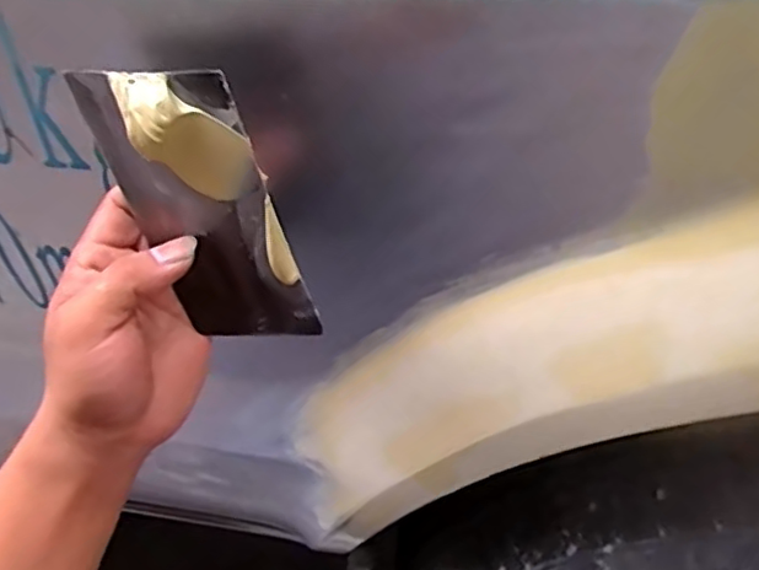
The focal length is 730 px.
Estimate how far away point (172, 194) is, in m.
0.309
